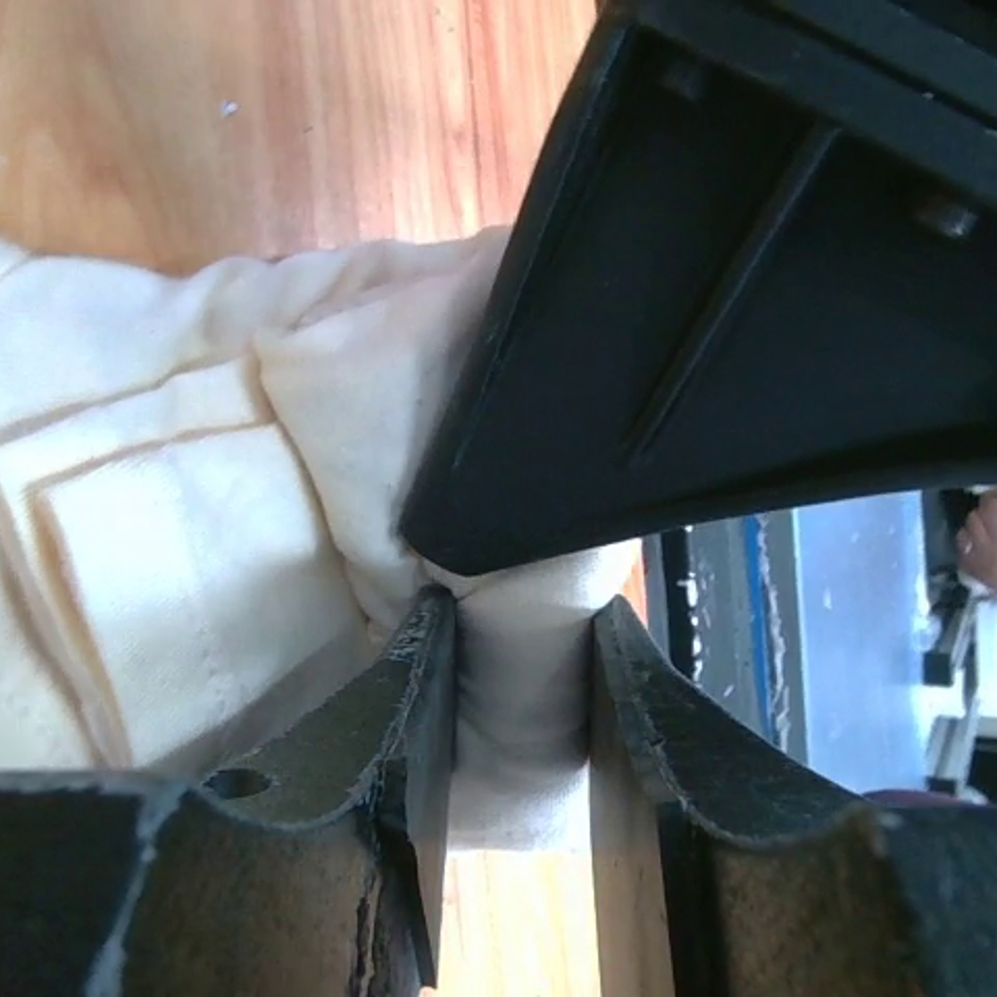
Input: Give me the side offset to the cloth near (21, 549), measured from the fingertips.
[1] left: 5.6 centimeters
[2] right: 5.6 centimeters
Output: 1
